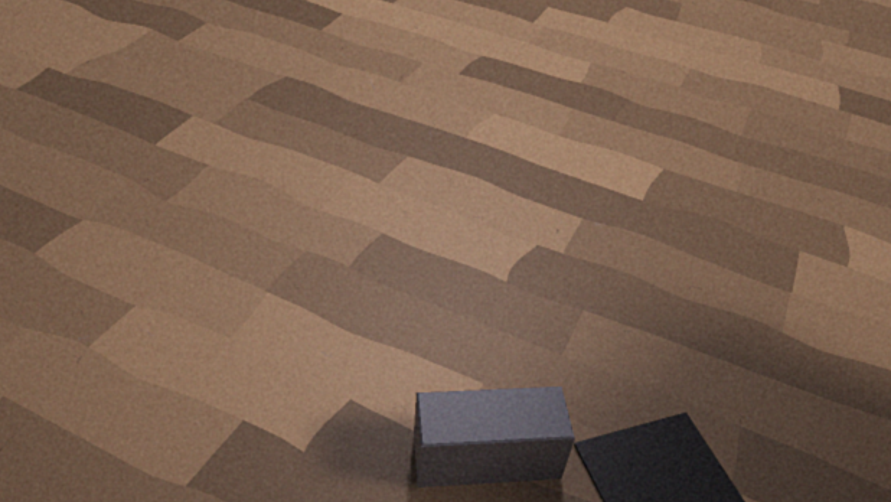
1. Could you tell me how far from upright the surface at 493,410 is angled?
Approx. 90°.
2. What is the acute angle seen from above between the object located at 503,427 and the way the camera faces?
Approx. 81°.
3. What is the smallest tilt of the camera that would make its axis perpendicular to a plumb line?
Approx. 43°.
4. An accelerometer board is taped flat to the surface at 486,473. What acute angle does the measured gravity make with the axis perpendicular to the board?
Approx. 90°.
